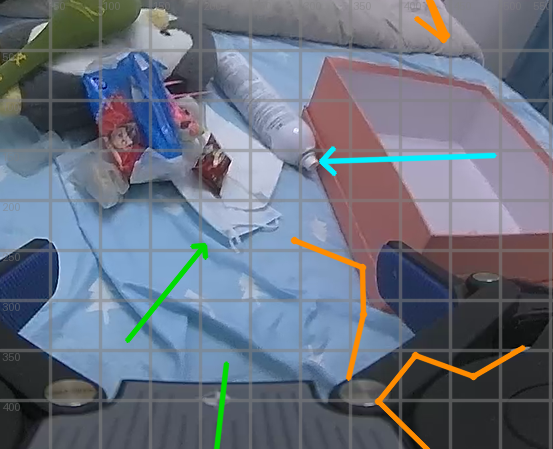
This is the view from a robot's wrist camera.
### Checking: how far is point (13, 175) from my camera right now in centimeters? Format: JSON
{"answer_cm": 47.9}

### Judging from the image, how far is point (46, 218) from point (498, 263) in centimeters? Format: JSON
{"answer_cm": 46.6}

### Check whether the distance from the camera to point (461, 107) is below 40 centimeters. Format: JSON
{"answer": false}

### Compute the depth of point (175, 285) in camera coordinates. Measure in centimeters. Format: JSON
{"answer_cm": 45.8}

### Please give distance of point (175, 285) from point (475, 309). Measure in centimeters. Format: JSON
{"answer_cm": 39.4}

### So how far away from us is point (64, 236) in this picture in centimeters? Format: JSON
{"answer_cm": 45.5}

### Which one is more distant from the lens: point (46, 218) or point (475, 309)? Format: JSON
{"answer": "point (46, 218)"}

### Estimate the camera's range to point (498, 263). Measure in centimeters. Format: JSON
{"answer_cm": 49.5}

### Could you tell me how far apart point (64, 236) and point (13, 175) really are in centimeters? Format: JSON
{"answer_cm": 10.0}

